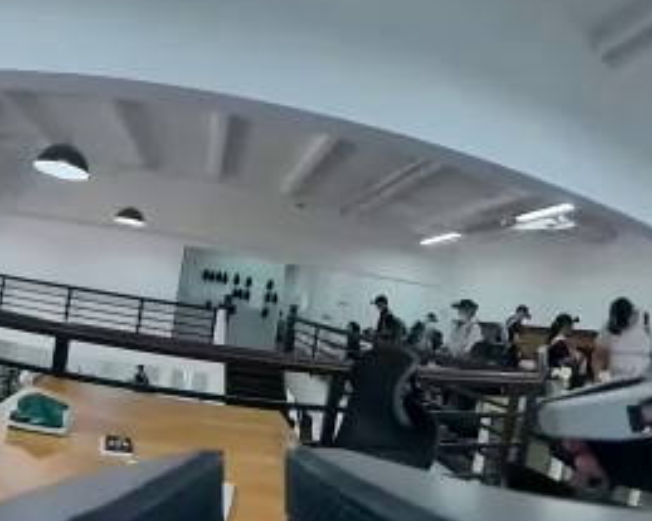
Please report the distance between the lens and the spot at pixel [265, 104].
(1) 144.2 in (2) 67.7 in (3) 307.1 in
2
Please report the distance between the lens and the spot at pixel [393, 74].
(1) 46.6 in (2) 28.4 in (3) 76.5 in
3
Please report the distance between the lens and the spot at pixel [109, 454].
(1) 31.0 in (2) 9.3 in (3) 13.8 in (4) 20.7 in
1
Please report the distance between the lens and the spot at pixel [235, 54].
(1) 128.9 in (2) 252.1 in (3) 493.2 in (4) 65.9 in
4
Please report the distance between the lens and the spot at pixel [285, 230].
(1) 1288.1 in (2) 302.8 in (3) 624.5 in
2
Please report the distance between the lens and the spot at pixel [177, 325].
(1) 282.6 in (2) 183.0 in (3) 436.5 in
1
